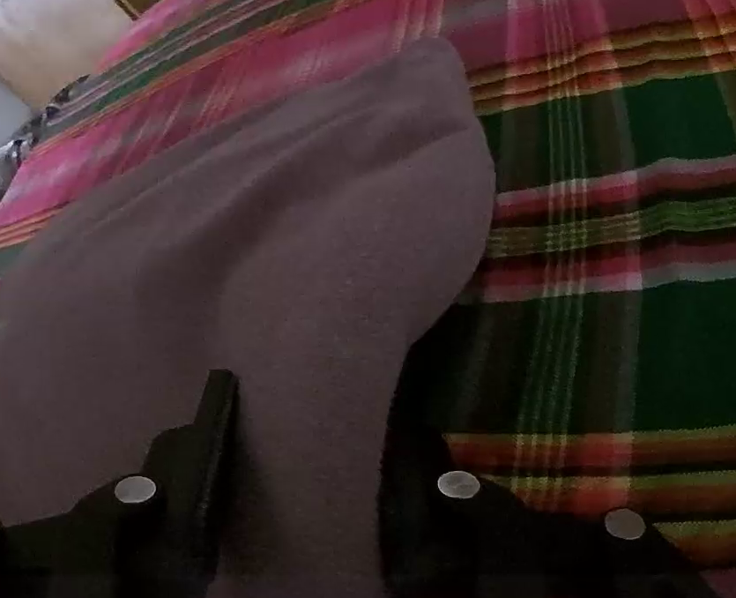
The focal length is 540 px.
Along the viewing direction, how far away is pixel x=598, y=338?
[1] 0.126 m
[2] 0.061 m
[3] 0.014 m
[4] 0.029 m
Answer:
[1] 0.126 m
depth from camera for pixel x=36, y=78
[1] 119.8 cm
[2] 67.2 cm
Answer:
[1] 119.8 cm
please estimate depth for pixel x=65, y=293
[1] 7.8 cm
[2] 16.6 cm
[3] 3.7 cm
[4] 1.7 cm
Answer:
[2] 16.6 cm
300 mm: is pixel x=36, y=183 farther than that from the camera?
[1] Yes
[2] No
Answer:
[1] Yes
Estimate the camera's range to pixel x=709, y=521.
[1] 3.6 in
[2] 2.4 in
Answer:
[1] 3.6 in
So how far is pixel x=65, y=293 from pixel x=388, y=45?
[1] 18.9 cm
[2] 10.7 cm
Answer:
[1] 18.9 cm
